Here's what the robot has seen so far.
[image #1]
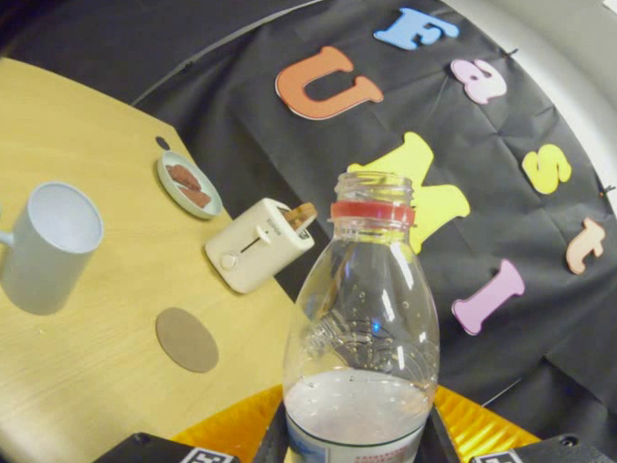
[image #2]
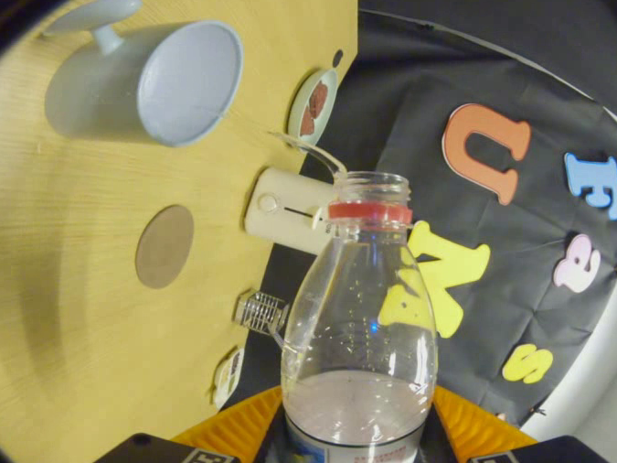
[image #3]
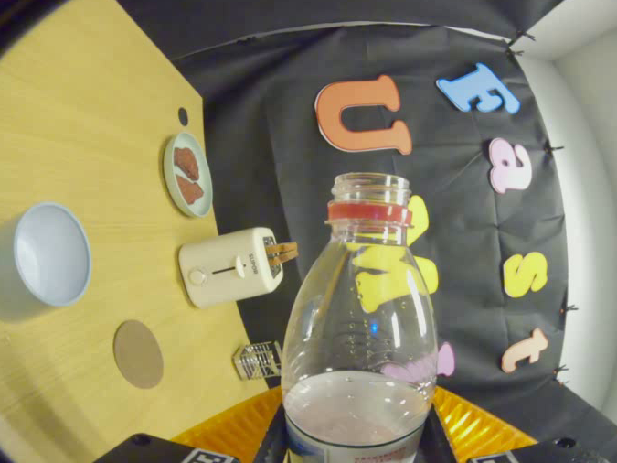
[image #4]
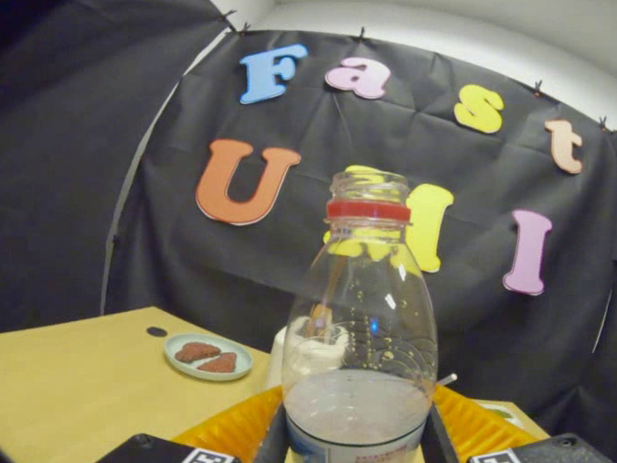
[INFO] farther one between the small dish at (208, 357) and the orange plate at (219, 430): The small dish
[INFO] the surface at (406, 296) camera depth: 9.5 centimetres
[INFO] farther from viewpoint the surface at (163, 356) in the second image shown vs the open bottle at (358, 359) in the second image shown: The surface at (163, 356) in the second image shown
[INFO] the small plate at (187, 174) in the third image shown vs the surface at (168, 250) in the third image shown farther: The small plate at (187, 174) in the third image shown
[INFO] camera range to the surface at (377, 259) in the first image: 9.7 centimetres
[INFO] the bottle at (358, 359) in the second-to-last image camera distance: 8.8 centimetres
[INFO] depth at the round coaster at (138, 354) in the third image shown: 33.5 centimetres
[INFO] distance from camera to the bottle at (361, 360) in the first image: 8.7 centimetres
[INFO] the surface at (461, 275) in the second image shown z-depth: 82.4 centimetres
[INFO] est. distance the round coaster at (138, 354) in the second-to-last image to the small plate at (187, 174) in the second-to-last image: 47.2 centimetres
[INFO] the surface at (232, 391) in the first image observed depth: 33.6 centimetres
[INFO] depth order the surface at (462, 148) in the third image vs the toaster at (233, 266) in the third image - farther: The surface at (462, 148) in the third image
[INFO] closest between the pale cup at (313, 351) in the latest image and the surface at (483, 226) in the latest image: The pale cup at (313, 351) in the latest image
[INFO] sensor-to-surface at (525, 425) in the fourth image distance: 43.4 centimetres
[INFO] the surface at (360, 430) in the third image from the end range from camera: 7.9 centimetres
